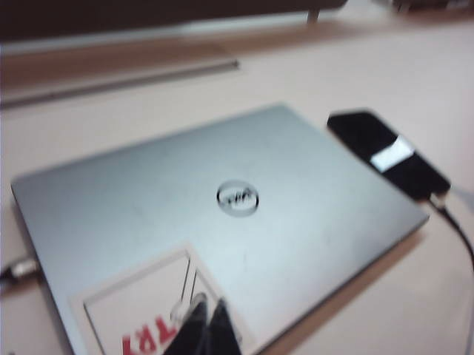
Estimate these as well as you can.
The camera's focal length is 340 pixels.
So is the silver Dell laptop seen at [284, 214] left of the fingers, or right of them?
Right.
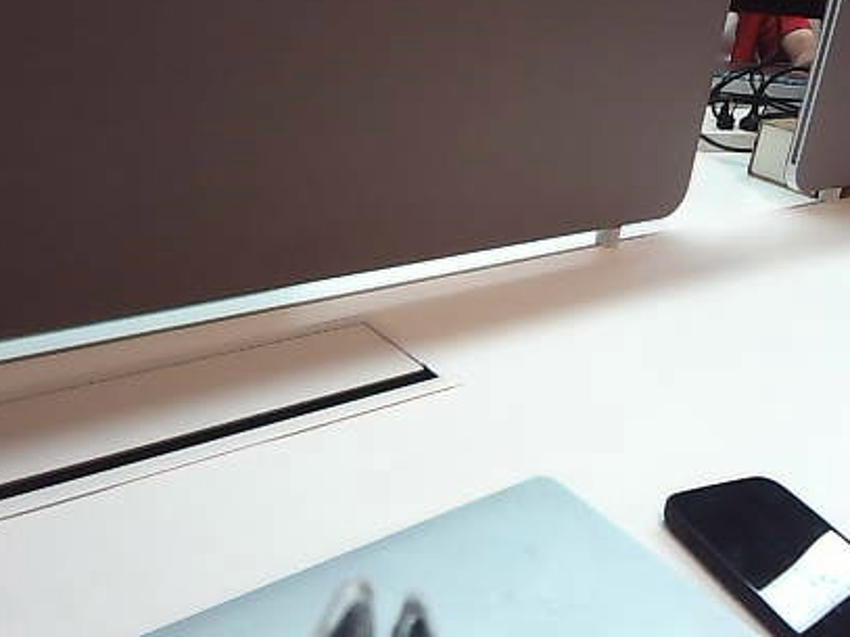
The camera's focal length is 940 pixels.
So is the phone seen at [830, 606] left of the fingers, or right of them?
Right.
